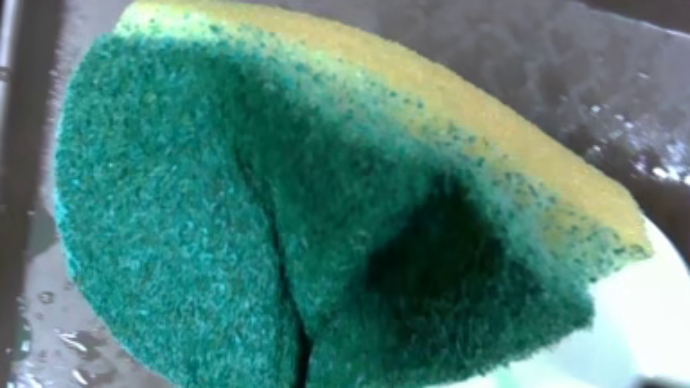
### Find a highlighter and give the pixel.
I'd need a view that shows the highlighter, and this one doesn't.

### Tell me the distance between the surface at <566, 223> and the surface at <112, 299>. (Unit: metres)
0.057 m

